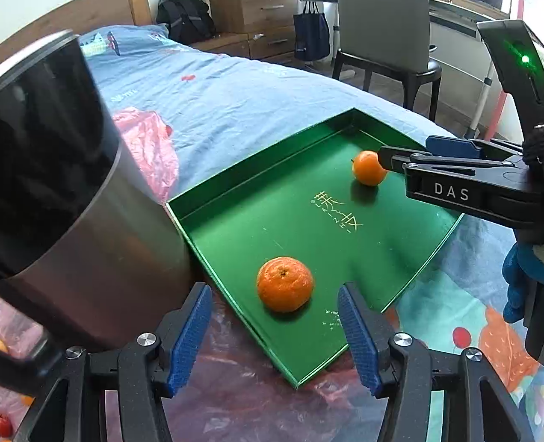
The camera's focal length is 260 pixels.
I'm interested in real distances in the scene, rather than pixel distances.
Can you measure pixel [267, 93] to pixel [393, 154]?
Around 37.4 centimeters.
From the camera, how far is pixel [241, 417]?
I'd estimate 15.8 centimeters.
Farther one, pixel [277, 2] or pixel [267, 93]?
Farther: pixel [277, 2]
